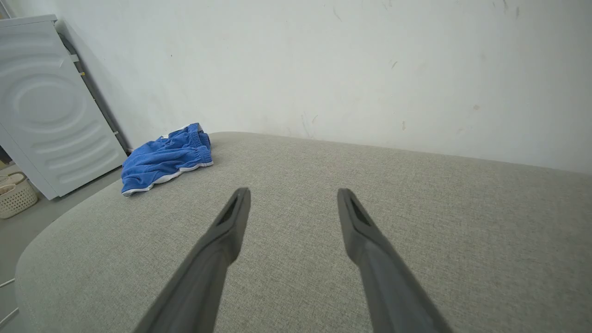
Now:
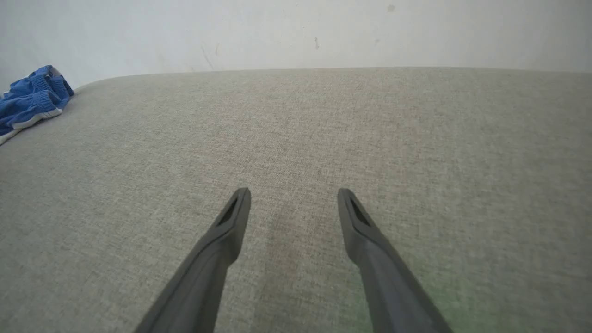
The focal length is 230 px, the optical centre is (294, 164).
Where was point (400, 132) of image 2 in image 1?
[503, 235]
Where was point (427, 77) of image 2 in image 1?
[517, 183]
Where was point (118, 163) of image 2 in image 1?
[288, 221]
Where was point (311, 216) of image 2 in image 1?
[449, 290]
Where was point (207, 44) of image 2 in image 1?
[307, 115]
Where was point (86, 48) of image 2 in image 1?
[205, 103]
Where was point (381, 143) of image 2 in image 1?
[490, 242]
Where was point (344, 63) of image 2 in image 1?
[427, 144]
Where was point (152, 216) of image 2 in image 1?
[332, 269]
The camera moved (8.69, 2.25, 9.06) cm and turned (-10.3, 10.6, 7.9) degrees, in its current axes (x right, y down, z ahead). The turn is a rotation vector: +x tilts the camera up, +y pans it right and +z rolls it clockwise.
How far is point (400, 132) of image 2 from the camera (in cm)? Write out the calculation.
Match in image 1: (503, 235)
Lens distortion: too large to triangulate
Estimated depth ≈ 15.6 cm
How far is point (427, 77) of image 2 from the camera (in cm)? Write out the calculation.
Match in image 1: (517, 183)
Lens distortion: too large to triangulate
Estimated depth ≈ 22.4 cm
